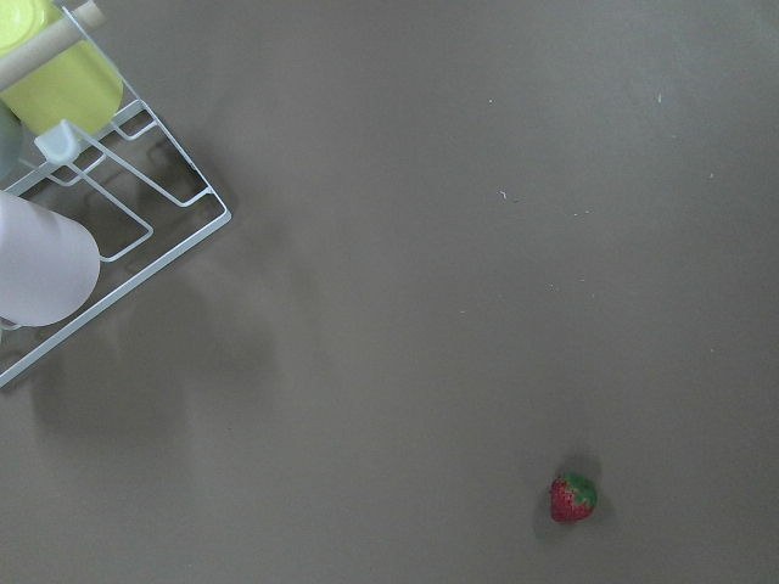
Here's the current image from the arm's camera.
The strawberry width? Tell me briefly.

My estimate is 3.1 cm.

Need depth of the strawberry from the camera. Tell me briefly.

Approximately 39.0 cm.

